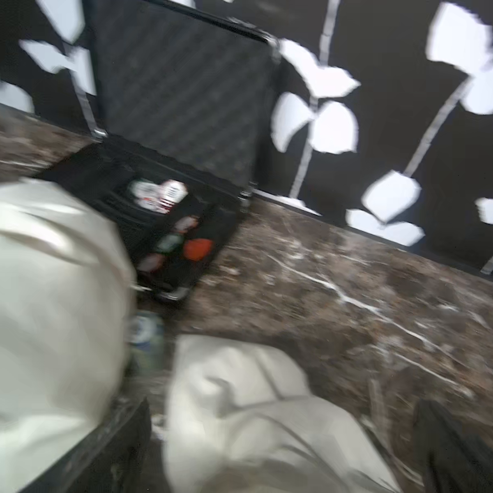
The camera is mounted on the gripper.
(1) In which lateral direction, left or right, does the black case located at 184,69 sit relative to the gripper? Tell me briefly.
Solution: Left, that's it.
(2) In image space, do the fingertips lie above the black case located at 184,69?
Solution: No.
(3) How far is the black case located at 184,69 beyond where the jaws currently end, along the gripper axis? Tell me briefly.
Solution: 0.396 metres or so.
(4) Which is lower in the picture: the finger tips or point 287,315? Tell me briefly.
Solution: The finger tips are lower in the picture.
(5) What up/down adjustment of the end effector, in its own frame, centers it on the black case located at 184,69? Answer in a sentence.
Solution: It's 0.132 metres up.
